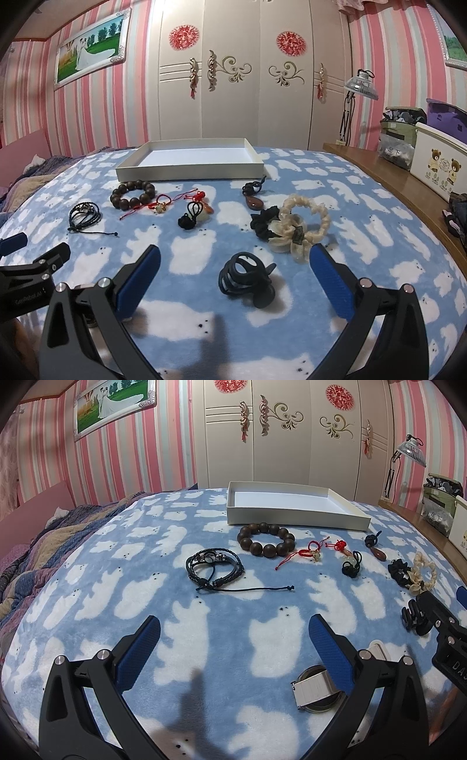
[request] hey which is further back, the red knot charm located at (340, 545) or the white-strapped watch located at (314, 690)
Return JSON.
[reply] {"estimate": "red knot charm"}
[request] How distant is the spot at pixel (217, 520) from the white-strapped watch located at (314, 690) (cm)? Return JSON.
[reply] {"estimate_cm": 33.4}
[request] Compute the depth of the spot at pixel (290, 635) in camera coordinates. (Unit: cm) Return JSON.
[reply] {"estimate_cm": 15.6}
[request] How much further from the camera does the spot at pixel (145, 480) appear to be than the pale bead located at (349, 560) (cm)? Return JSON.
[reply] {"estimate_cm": 145.0}
